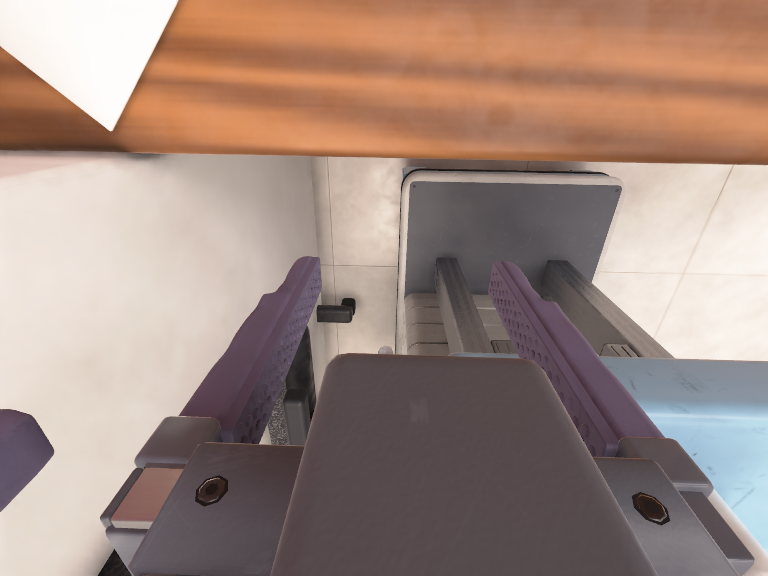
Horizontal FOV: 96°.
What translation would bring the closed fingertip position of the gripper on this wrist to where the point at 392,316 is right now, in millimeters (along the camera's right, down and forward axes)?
(21, 113, 1135)

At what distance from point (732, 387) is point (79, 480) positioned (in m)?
0.455

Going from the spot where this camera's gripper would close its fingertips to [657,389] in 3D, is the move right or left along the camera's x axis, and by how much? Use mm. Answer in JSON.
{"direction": "right", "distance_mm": 134}

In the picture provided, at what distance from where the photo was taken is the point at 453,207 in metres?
0.886

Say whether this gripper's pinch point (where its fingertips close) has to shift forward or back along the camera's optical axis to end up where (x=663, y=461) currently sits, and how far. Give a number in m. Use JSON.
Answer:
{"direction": "back", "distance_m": 0.098}

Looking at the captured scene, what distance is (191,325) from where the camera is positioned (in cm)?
43.7

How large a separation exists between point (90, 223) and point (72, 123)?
11.2 cm

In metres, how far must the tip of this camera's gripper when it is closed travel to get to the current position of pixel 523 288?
0.055

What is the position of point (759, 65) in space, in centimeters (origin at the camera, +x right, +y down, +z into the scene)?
(30.7, -18.2, 28.5)

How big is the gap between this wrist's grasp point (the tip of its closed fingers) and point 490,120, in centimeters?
21.7

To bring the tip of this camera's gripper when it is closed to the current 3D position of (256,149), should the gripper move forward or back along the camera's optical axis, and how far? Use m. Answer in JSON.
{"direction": "forward", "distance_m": 0.158}

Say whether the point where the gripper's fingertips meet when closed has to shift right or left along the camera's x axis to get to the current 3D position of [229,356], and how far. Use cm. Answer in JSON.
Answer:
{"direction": "left", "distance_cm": 5.4}

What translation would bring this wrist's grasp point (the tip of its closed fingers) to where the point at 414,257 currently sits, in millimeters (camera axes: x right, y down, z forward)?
(73, -77, 784)

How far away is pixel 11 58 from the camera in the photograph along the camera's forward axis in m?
0.297

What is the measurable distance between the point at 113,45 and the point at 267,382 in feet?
1.149

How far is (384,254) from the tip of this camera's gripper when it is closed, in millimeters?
1026

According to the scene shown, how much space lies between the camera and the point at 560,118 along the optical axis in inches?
12.07

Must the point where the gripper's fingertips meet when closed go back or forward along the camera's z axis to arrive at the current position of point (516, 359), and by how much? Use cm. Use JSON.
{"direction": "back", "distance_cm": 11.8}

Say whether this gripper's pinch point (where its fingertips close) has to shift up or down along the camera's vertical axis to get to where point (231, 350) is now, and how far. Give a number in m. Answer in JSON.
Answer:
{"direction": "down", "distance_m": 0.024}

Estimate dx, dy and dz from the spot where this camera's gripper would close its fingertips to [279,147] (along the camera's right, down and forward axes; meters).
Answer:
(-0.108, -0.124, 0.156)
